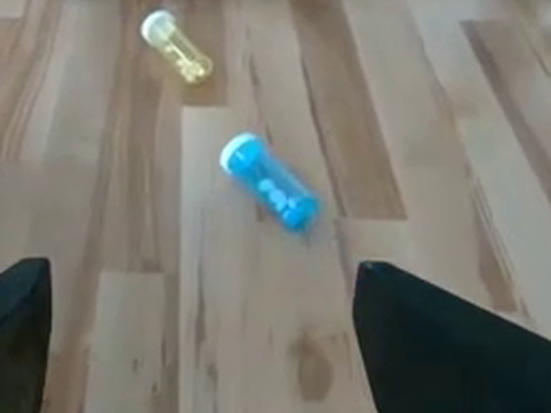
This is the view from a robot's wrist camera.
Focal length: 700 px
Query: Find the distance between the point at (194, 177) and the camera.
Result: 17.2 inches
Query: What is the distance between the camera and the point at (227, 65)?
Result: 20.5 inches
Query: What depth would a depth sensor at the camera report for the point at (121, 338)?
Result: 13.9 inches
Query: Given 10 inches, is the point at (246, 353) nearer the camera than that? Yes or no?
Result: No
